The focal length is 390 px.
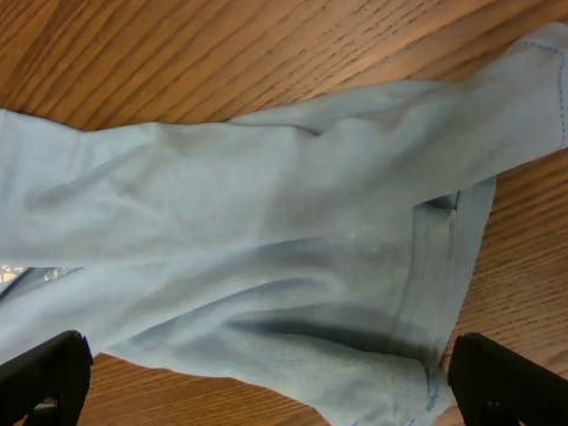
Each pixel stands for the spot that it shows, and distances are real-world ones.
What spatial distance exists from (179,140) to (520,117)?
156 mm

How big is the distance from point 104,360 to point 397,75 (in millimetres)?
270

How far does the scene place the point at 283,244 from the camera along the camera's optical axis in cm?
20.1

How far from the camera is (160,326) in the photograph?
8.69 inches

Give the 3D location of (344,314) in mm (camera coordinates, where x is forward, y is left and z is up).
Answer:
(209, -32, -54)

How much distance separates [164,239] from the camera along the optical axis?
0.692ft

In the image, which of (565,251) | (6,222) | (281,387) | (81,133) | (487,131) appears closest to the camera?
(487,131)

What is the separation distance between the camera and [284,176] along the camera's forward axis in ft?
0.613

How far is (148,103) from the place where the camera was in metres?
0.213

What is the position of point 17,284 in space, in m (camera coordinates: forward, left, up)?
(0.265, 0.189, -0.051)

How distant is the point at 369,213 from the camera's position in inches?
7.01

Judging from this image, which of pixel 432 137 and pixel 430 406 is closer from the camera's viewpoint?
pixel 432 137

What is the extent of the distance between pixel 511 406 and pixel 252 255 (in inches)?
5.61

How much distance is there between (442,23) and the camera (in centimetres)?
16.6

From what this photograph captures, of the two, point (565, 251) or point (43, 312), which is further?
point (43, 312)

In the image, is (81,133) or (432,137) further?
(81,133)

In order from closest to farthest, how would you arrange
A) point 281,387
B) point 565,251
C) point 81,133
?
point 565,251, point 281,387, point 81,133

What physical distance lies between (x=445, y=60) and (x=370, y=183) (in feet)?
0.204

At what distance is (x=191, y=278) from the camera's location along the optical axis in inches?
8.44

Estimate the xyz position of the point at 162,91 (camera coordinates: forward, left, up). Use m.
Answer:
(0.208, 0.066, 0.067)

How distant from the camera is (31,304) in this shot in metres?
0.256

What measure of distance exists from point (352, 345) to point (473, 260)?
3.02 inches

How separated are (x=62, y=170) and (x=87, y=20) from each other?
3.51 inches
